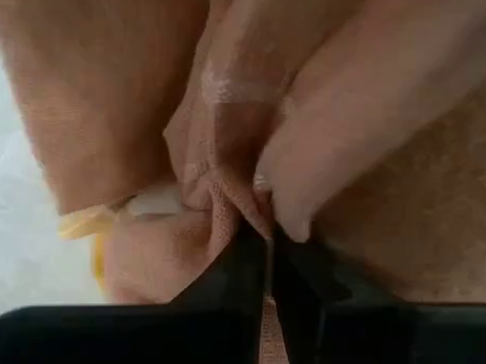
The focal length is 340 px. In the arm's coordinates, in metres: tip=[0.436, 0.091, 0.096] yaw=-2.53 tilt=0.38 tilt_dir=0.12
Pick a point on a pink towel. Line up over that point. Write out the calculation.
Pink towel: at (241, 185)
Where the gripper would land: (310, 177)
Gap right in the image ≈ -0.005 m
Gap up in the image ≈ 0.018 m, ignoring height (the point only appears below the landing spot because of the viewpoint)
Image right, in the arm's axes = (cos(yaw), sin(yaw)) = (cos(-2.53), sin(-2.53)) = (-0.819, -0.574)
Image up, in the arm's axes = (-sin(yaw), cos(yaw)) = (0.574, -0.819)
Move = gap right × image right + gap up × image up = -0.005 × (-0.819, -0.574) + 0.018 × (0.574, -0.819) = (0.014, -0.012) m
Target = tip + move = (0.436, 0.091) + (0.014, -0.012) = (0.450, 0.079) m
Length of the move = √(0.014² + (-0.012)²) = 0.018 m
Lined up already (within 0.02 m)? 0.018 < 0.02, so yes
